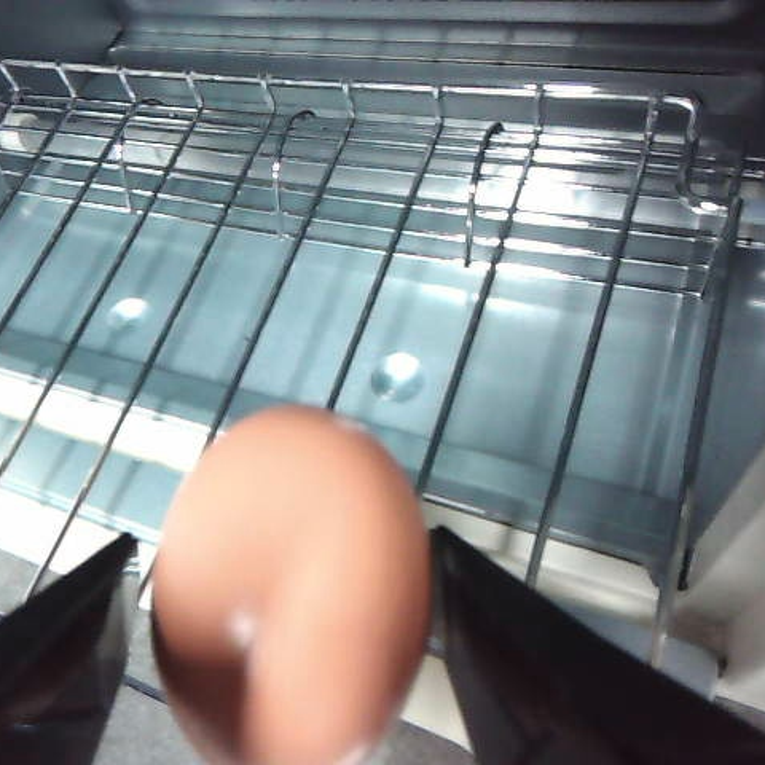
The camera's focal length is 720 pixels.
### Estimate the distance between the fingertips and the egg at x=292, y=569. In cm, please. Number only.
2.5

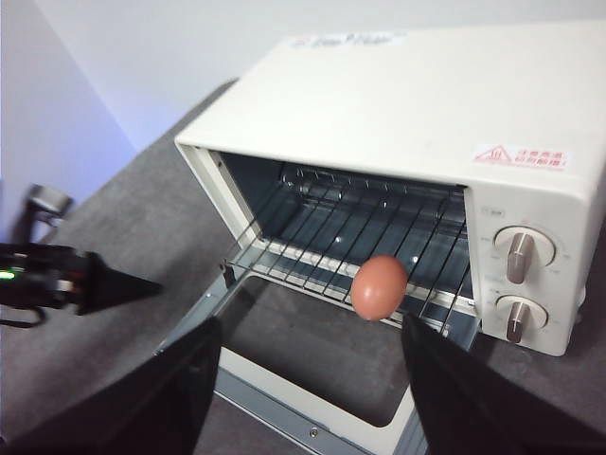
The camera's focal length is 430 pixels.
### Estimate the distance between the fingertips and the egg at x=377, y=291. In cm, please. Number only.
25.1

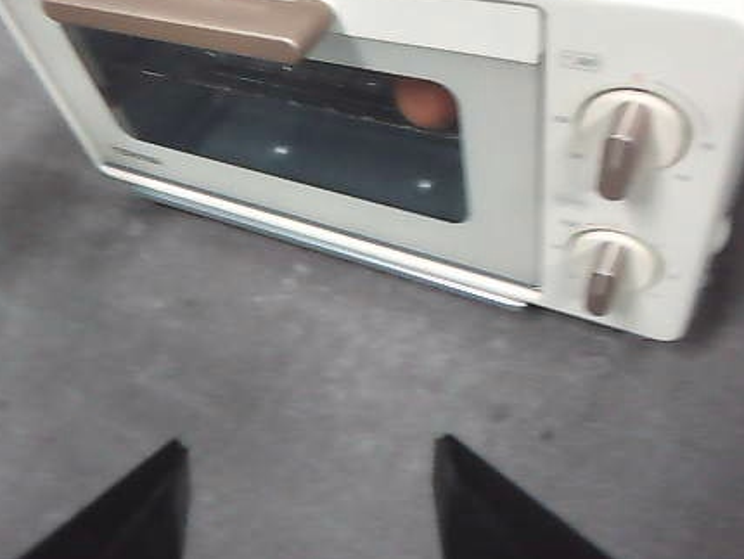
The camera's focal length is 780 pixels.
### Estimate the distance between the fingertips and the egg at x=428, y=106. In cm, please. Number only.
23.6

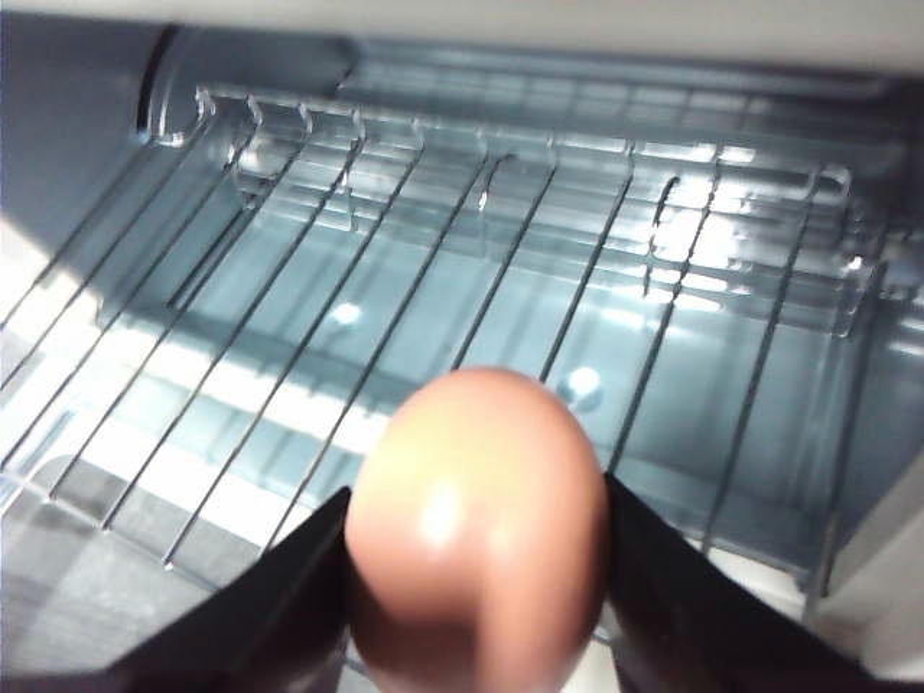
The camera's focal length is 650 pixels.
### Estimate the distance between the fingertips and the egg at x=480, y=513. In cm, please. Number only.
3.7

